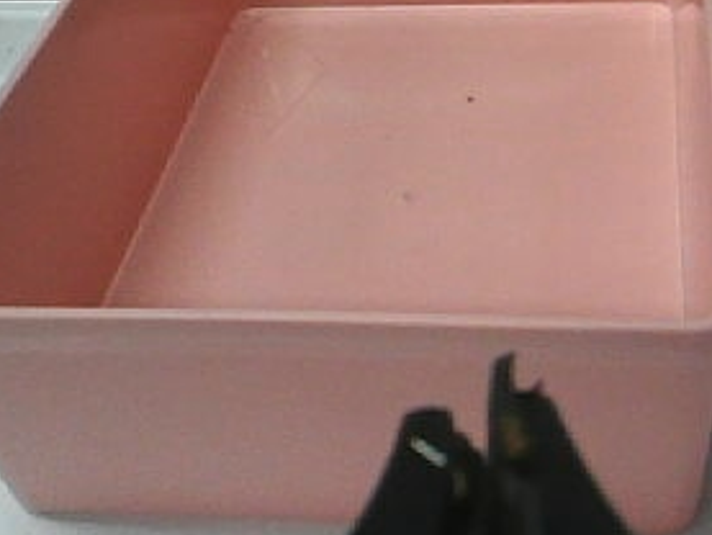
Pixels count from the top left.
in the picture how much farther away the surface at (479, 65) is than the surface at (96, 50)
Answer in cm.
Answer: 8.7
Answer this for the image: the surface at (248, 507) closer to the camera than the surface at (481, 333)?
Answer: no
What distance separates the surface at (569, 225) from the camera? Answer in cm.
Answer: 48.6
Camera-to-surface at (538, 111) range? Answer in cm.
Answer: 53.9
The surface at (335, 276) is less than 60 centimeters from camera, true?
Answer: yes
